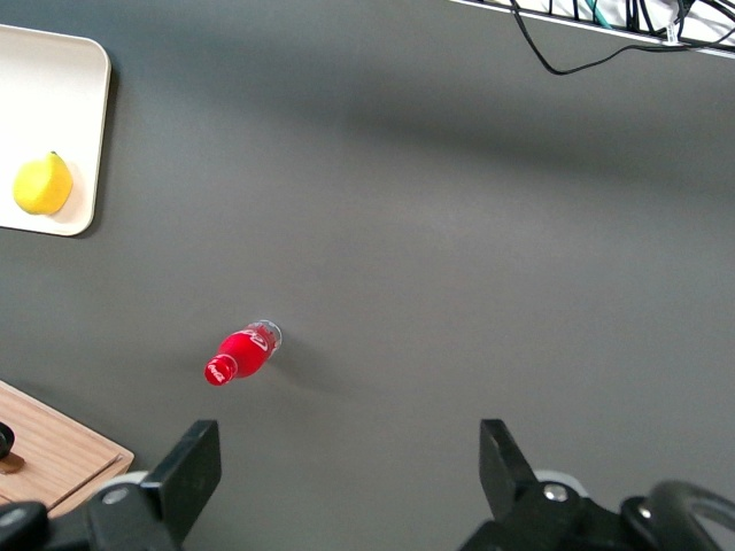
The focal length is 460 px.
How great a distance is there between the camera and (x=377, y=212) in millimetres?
637

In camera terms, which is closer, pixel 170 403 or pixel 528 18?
pixel 528 18

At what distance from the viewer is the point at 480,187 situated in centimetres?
63.3

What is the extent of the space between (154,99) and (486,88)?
1.475 feet

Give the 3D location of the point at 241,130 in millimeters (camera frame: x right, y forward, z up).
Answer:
(-182, 625, 194)

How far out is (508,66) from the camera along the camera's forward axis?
2.006 feet

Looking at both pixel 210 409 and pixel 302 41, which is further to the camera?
pixel 210 409

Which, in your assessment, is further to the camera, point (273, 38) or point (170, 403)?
point (170, 403)

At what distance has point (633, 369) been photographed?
2.144 feet

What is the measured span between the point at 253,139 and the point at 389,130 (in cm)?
18.8

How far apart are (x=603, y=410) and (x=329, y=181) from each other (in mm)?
511

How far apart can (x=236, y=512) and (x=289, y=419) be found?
0.174 meters

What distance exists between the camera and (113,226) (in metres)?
0.645

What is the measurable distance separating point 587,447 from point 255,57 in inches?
28.39

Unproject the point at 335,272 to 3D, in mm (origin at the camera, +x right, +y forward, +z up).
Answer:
(-55, 646, -1)

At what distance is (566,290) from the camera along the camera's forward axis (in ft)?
2.106

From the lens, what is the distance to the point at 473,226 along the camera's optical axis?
2.089ft

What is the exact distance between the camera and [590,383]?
0.656 meters

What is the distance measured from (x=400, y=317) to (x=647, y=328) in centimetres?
34.8

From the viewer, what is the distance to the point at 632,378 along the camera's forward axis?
0.655m

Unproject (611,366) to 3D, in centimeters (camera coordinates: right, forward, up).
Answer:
(33.7, 65.3, -13.5)
